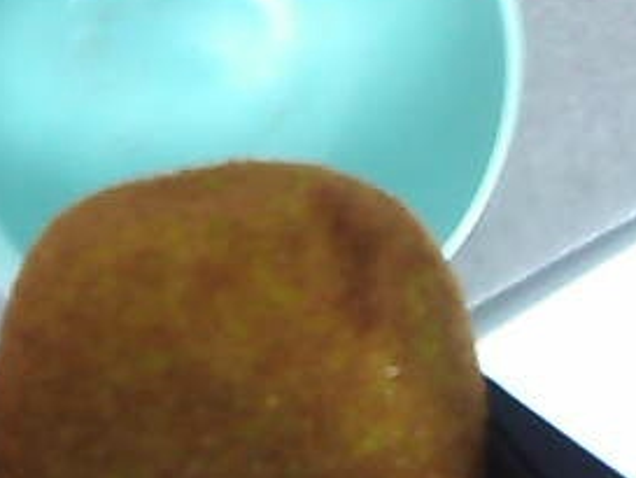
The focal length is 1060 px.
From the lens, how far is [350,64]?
259 millimetres

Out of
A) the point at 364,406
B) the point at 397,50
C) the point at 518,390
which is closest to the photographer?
the point at 364,406

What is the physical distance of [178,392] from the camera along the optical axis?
0.094 meters

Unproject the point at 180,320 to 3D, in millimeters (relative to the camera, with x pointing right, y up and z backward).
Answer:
(-12, -7, -95)

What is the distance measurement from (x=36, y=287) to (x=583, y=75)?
22.4 cm

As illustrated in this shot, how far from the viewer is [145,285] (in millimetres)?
97

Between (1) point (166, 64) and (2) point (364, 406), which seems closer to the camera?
(2) point (364, 406)

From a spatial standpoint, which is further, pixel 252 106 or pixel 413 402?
pixel 252 106

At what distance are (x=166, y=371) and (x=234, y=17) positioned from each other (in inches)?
7.13

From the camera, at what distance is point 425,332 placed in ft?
0.330

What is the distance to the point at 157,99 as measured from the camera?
0.863 feet

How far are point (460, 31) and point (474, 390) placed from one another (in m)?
0.145

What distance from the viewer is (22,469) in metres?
0.094

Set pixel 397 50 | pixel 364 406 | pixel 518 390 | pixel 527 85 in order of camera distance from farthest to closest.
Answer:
pixel 518 390
pixel 527 85
pixel 397 50
pixel 364 406

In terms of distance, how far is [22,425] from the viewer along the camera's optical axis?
0.095 meters

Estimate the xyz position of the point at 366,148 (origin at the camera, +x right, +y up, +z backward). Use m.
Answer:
(0.012, 0.022, -0.257)

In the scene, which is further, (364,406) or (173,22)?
(173,22)

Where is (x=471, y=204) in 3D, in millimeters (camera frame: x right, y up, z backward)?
(33, 8, -235)

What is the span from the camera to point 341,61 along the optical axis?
0.855 feet

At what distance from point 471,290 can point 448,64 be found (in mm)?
84

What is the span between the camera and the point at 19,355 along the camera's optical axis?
0.098 m

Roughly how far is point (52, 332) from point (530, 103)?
0.218m
